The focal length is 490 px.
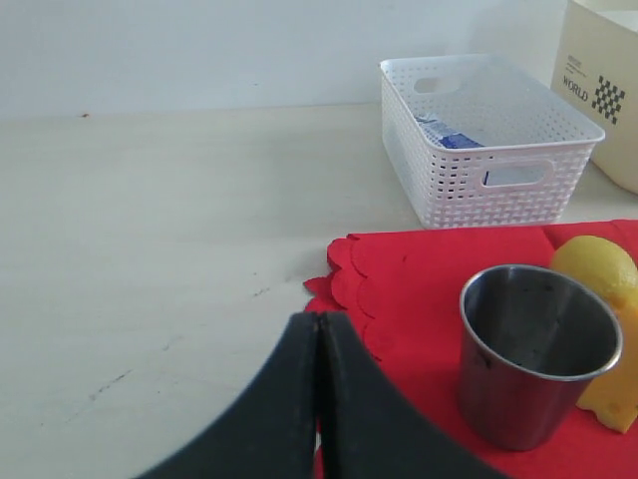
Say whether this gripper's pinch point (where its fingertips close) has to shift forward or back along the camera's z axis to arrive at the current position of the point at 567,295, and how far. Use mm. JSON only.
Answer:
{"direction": "forward", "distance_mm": 154}

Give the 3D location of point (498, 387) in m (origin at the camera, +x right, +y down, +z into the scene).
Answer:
(0.090, 0.085, 0.246)

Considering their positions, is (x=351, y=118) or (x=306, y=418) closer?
(x=306, y=418)

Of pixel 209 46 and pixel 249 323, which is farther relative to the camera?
pixel 209 46

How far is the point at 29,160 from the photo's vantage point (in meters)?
0.56

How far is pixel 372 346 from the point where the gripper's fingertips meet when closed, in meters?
0.23

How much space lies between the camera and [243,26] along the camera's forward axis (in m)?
0.60

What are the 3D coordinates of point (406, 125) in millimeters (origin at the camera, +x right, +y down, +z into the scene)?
(82, -85, 455)

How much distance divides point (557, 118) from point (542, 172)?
0.07 metres

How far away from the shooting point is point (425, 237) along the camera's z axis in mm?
409

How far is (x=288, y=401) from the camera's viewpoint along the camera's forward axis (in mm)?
78

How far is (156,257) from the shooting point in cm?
42.1

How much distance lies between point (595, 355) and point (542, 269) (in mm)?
51

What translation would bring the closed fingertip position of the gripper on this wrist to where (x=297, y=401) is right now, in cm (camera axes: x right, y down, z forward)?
(-0.5, -0.3, -4.2)

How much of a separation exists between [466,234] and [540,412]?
7.39 inches

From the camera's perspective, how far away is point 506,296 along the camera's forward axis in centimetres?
28.8

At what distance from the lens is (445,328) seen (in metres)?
0.35

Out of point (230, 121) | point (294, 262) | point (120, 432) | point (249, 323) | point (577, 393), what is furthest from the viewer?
point (230, 121)

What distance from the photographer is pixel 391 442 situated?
6.7 centimetres

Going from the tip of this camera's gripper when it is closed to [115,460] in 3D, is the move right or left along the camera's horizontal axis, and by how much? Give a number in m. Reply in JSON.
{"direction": "left", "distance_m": 0.116}

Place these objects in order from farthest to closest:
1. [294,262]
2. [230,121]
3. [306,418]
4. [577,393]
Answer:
1. [230,121]
2. [294,262]
3. [577,393]
4. [306,418]

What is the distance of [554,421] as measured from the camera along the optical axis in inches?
10.13

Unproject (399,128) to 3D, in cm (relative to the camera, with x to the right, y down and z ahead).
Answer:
(8.1, -8.7, 48.3)

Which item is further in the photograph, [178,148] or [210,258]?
[178,148]

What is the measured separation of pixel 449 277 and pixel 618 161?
0.24 m

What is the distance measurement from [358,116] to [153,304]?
1.231ft

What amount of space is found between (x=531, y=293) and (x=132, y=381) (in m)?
0.26
